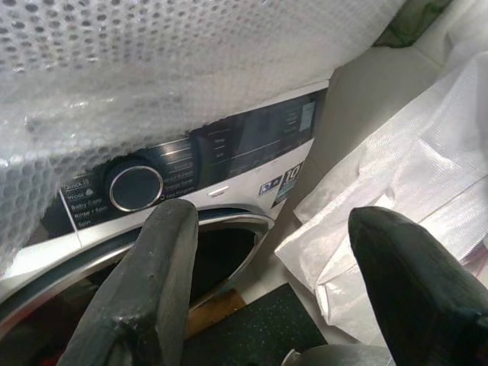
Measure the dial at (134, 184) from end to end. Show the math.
Actual span ~ 4.9 cm
Opposite edges: (108, 191), (161, 178)
Span in the image = sqrt((161 - 108)**2 + (191 - 178)**2) = 55 px
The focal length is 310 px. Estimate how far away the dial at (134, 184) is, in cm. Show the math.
Distance = focal length * actual span / span in the image = 310 * 4.9 / 55 = 27.6 cm
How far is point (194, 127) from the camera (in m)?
0.279
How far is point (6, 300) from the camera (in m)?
0.289
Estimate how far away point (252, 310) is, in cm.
79.3
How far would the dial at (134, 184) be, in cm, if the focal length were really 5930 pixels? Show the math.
Distance = focal length * actual span / span in the image = 5930 * 4.9 / 55 = 528.3 cm
